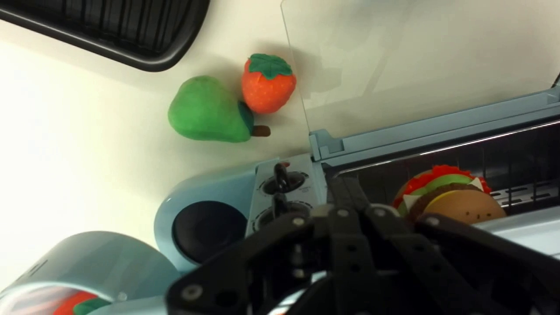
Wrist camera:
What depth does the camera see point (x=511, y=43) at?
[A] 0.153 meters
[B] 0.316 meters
B
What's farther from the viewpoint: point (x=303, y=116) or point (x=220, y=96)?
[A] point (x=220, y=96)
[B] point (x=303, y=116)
B
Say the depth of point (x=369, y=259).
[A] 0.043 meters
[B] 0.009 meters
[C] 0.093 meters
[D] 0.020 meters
C
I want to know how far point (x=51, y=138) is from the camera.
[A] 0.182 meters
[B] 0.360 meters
B
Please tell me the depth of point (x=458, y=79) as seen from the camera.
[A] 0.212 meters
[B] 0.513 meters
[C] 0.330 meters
C
